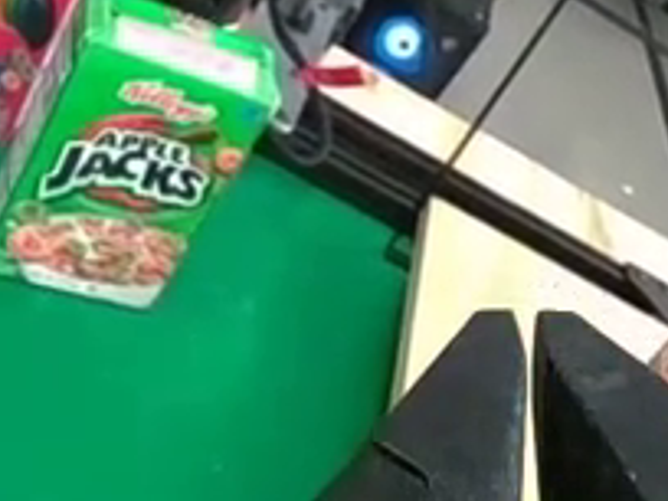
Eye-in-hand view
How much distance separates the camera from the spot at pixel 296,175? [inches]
about 24.0 inches
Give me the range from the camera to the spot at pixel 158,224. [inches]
about 17.2 inches
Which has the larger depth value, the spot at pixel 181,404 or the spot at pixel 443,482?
the spot at pixel 181,404
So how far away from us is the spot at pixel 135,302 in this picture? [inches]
about 18.3 inches
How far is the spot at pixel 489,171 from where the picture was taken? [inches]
about 28.7 inches
